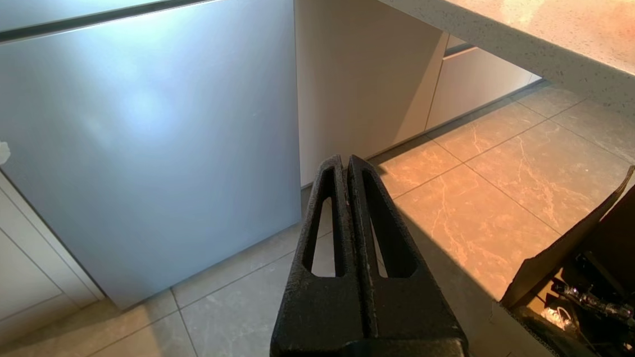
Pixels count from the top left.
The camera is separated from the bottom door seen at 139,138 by 751 mm.
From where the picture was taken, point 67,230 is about 789 mm away.
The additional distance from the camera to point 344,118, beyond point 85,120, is 502 mm.
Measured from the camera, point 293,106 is 932 mm away.
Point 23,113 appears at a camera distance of 614 mm.
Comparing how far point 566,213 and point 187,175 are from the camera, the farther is point 566,213.
